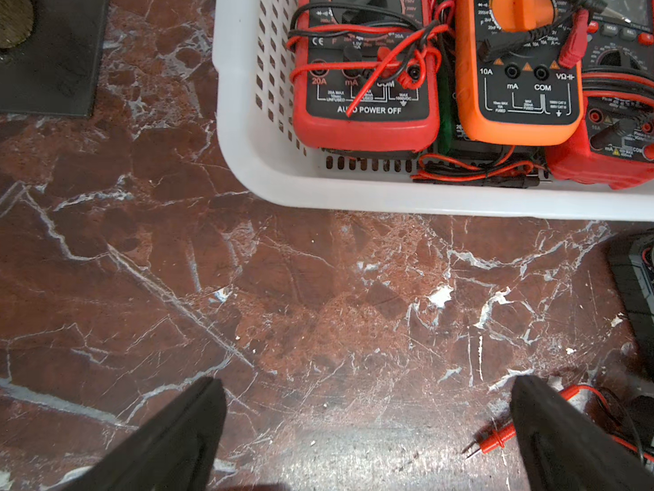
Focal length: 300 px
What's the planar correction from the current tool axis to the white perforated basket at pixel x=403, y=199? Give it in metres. right: 0.018 and up: 0.032
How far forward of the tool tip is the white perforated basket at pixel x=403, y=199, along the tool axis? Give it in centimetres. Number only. 7.1
